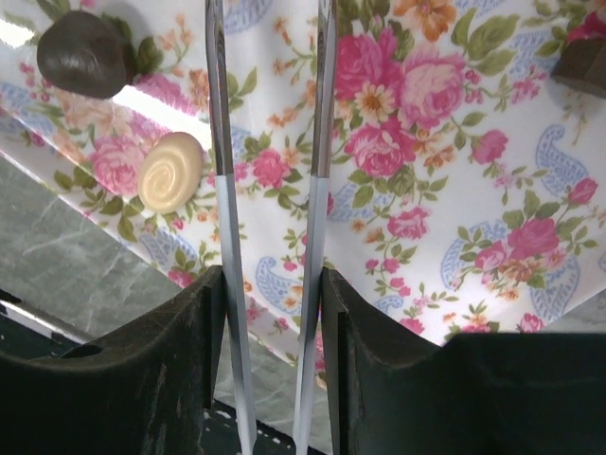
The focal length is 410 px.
Do we move right or left to line up with the dark brown chocolate at (597, 65)? Reply in plain English.
=> That's right.
From the fingertips, how far forward (along the gripper axis) is the floral tray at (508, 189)? Reply in plain English.
=> Approx. 5.6 cm.
Which side would I find the floral tray on relative to my fingers, left or right? Reply in plain English.
=> Right, that's it.
How deep is the dark brown chocolate at (597, 65) relative to the fingertips, in the gripper's pointing direction? Reply in plain English.
=> That'd be 6.1 cm.
